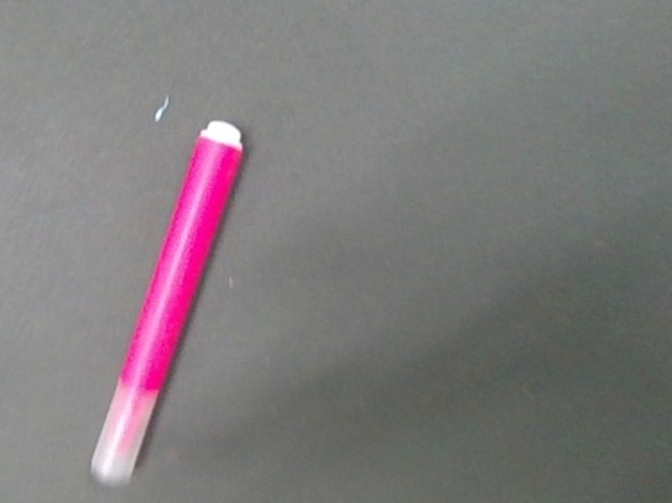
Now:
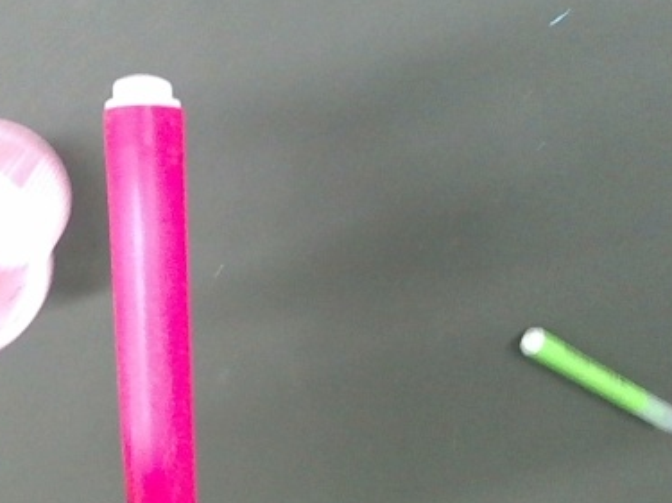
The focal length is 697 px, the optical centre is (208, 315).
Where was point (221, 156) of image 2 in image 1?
out of view
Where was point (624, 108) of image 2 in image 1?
[321, 200]
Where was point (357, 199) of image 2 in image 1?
out of view
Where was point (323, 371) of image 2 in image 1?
out of view
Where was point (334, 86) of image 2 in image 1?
out of view
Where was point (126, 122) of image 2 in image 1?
moved
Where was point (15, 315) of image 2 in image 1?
out of view
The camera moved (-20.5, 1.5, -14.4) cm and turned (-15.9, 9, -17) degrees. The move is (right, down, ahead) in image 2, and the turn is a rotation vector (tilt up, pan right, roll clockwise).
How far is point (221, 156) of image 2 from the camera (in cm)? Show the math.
In image 1: out of view, so can't triangulate
Estimated depth ~ 37.7 cm
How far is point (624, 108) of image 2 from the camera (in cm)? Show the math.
In image 1: (321, 200)
Lens distortion: small
With the camera's turn undone = (321, 200) rotated by (15.9, -9, 17) degrees = (277, 18)
Shift in x = 277 - 624 = -347 px
Pixels from centre = 277 - 208 = 69 px
Depth = (focal length * move right - pixels from centre * move ahead) / shift = (697 * (-20.5) - 69 * (-14.4)) / (-347) = (-14288.5 - (-993.6)) / (-347) = -13294.9 / (-347) = 38.3 cm
